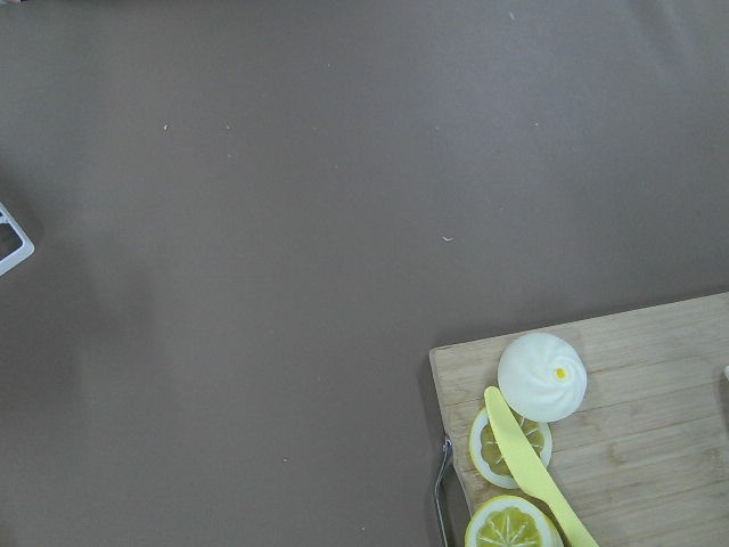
how far apart the point at (87,315) and the white bun located at (543,374)
Report lengths in millimeters. Number only. Answer: 310
Could you figure out which of the point at (562,423) and the point at (617,29) is farther away? Answer: point at (617,29)
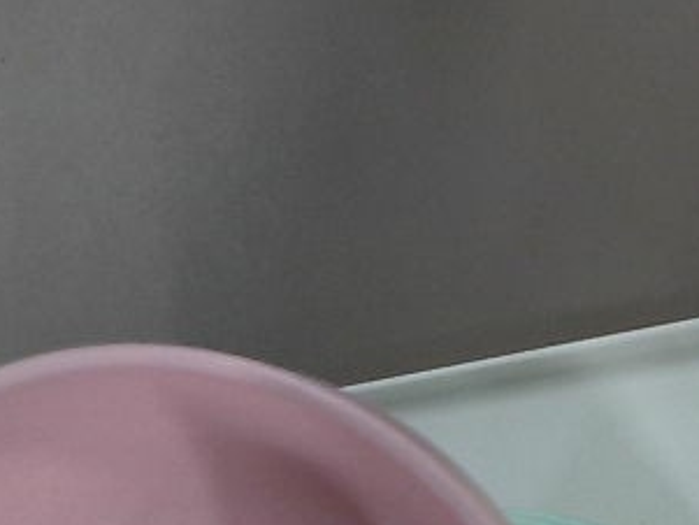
how far apart the point at (349,382) and the point at (642,372)
Report lengths in millimeters. Number only. Answer: 109
Could you figure out which of the point at (66,356) and the point at (349,382) is farther away? Answer: point at (349,382)
